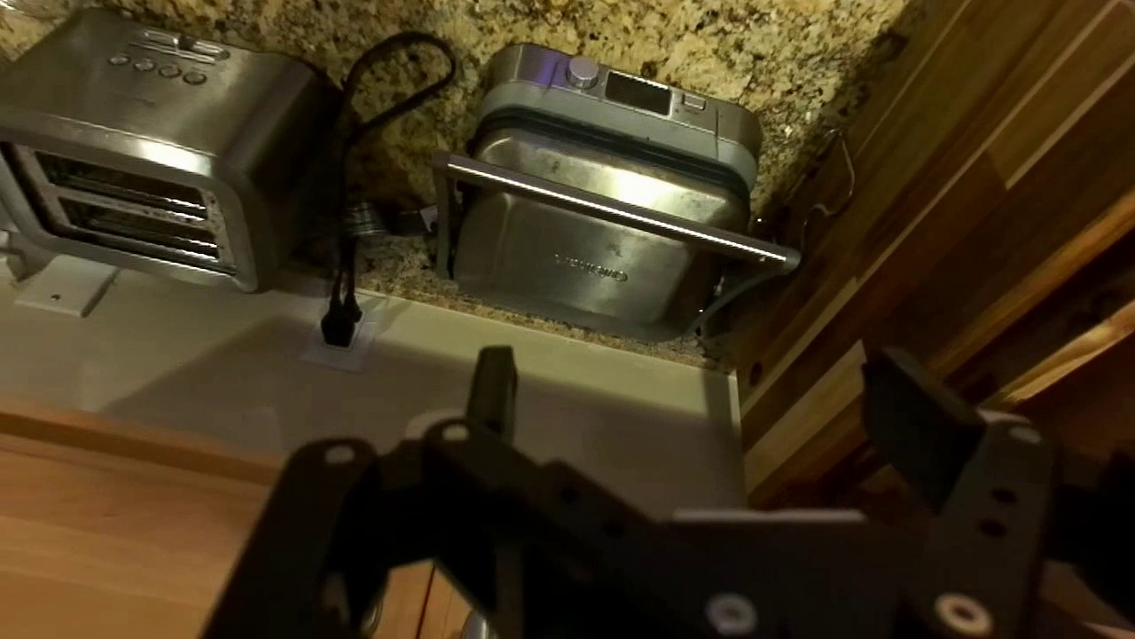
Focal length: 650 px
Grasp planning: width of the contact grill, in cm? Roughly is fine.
31 cm

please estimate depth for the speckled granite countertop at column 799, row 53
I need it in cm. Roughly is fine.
64 cm

